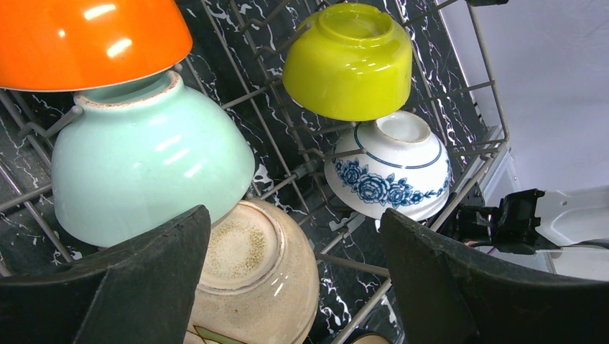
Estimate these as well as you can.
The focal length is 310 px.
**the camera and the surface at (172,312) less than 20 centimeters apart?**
yep

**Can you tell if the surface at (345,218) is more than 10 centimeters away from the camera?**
yep

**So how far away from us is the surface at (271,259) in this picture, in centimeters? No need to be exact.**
Depth: 17 centimeters.

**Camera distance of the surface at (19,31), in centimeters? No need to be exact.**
It's about 14 centimeters away.

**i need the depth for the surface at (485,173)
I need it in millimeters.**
It's roughly 649 millimeters from the lens.

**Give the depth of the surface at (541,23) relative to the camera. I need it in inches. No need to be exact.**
I'd estimate 21 inches.

